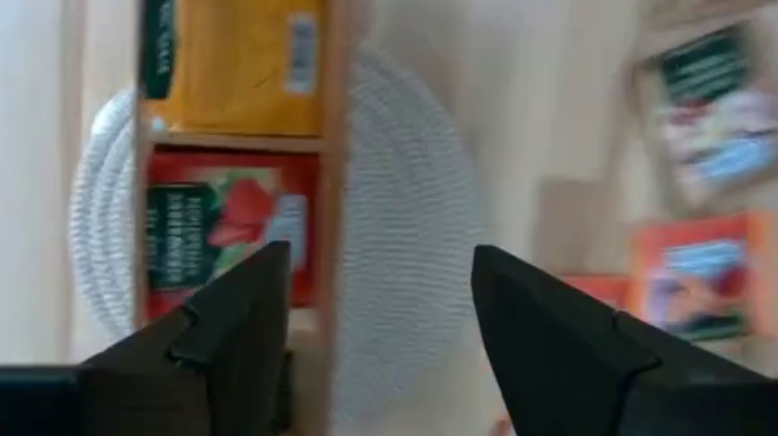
**Question:** Is the strawberry tea sachet at column 230, row 200 on the gripper's line, within 3.2 centimeters?
1: Yes 2: No
**Answer:** 2

**Question:** What is the projected distance from the fingertips to the strawberry tea sachet at column 230, row 200 along the approach direction?
1: 18.4 centimeters 2: 8.8 centimeters 3: 4.2 centimeters
**Answer:** 2

